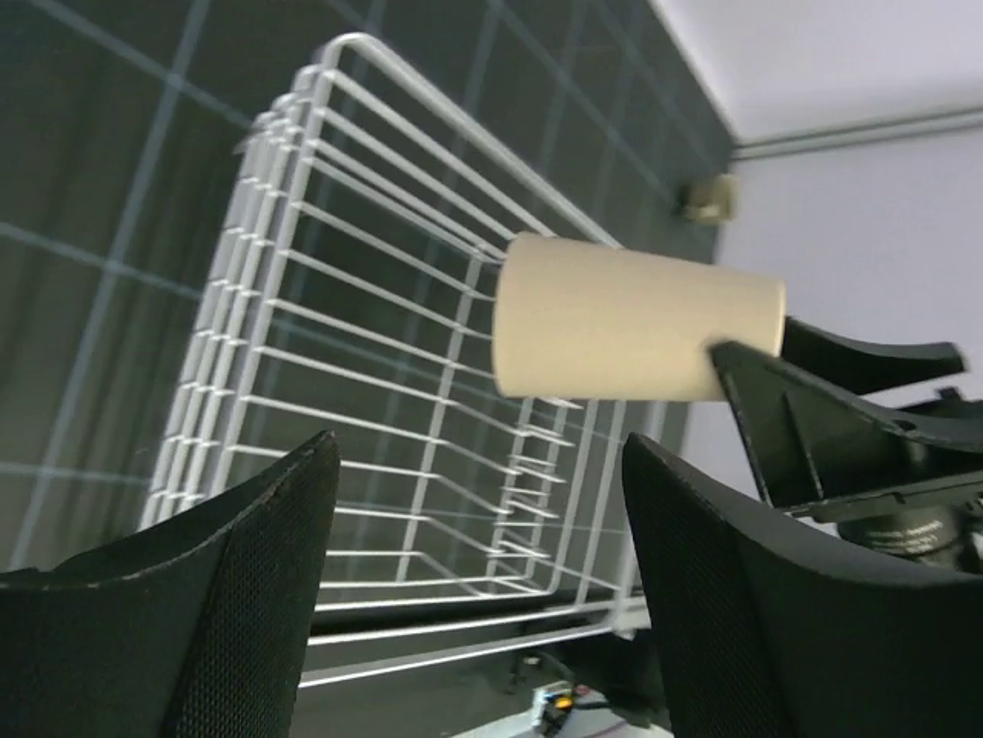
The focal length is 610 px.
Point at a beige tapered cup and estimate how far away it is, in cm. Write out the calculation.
Pixel: (595, 322)
Endpoints: (494, 312), (779, 350)
Size in pixels = √((779 - 494)² + (350 - 312)²) = 288 px
True size ≈ 12.7 cm
Depth = focal length × true size / size in pixels = 610 × 12.7 / 288 = 26.9 cm
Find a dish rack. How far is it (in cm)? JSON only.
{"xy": [377, 208], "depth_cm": 43.2}
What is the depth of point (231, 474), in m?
0.368
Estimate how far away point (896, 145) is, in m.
0.864
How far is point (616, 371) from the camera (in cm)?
27.6
